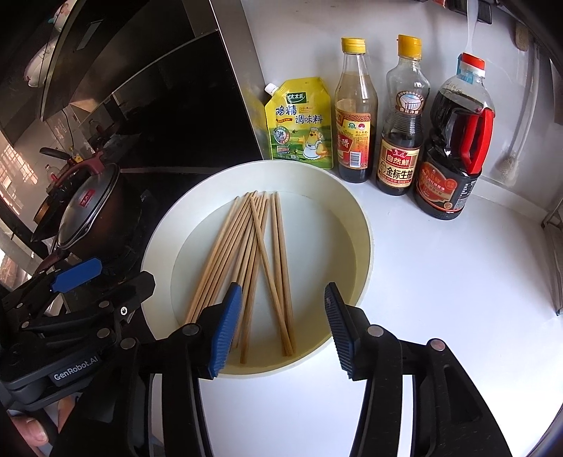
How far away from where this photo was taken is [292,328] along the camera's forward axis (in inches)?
8.84

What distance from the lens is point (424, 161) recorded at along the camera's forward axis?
0.26 metres

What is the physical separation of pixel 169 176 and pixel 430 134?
586 mm

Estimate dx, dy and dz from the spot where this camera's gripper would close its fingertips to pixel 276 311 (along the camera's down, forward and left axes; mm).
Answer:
(46, 110, 8)

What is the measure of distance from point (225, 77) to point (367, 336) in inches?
14.27

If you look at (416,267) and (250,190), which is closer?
(416,267)

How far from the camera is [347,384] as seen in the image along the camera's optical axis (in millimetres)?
196

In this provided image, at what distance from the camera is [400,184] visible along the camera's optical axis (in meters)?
0.30

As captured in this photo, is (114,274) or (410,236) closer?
(410,236)

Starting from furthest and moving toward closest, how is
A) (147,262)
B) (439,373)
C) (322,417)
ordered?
(147,262) → (322,417) → (439,373)

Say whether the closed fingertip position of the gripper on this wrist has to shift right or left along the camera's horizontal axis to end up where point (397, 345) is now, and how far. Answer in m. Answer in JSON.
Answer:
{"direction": "right", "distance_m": 0.040}

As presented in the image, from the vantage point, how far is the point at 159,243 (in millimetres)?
281

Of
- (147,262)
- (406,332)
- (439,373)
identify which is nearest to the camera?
(439,373)

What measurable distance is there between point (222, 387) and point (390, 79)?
443 mm

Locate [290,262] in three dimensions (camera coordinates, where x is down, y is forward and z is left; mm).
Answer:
(29, 272, -9)

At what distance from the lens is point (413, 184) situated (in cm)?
31.4

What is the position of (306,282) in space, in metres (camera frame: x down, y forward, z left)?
(0.051, 0.254, -0.028)

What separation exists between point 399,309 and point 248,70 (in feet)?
1.38

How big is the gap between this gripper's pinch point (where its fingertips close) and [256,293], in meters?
0.14

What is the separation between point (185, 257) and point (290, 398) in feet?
0.81

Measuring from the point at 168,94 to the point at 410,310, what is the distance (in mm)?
546

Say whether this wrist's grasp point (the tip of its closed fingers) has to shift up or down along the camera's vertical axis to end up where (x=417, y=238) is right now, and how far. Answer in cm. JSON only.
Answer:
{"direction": "up", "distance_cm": 3.9}

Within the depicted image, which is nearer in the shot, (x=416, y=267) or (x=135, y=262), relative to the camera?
(x=416, y=267)

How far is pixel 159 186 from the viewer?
1.625 feet

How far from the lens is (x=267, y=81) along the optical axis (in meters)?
0.32

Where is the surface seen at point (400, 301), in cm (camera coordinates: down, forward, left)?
(7.8, 23.7, -14.9)

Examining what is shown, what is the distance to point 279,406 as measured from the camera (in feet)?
0.64
